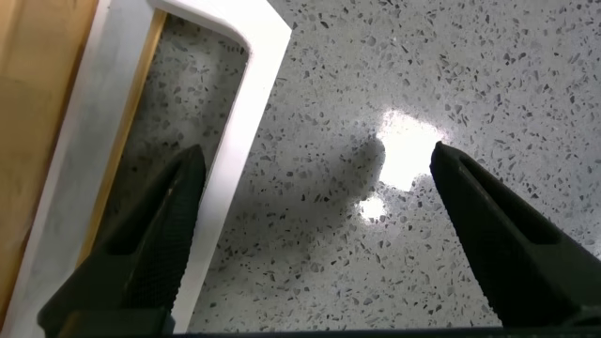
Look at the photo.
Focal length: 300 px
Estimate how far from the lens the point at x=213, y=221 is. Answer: Approximately 11.2 centimetres
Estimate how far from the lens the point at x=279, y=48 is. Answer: Approximately 10.6 centimetres
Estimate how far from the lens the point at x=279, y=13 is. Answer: Approximately 14.5 centimetres
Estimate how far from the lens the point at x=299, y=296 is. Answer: Approximately 16.3 centimetres
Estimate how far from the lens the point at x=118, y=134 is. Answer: Approximately 12.8 centimetres
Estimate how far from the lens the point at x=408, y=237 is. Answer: Approximately 16.4 centimetres
